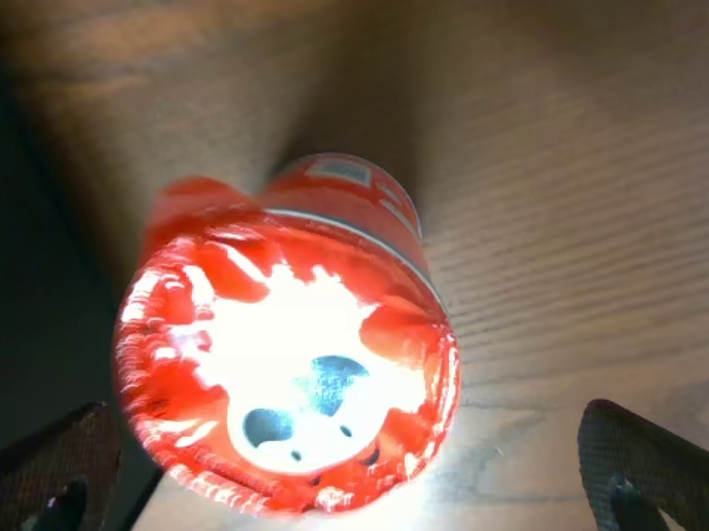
> The gripper must shift which way to line up with the red can at [288, 375], left or right? Use a full sentence.
To center on the red can at [288, 375], the arm must translate left.
> how about the red can at [288, 375], up or down from the gripper axis in the gripper cam? Use a full sentence.
In this camera frame, the fingers aim at the red can at [288, 375] once they move up.
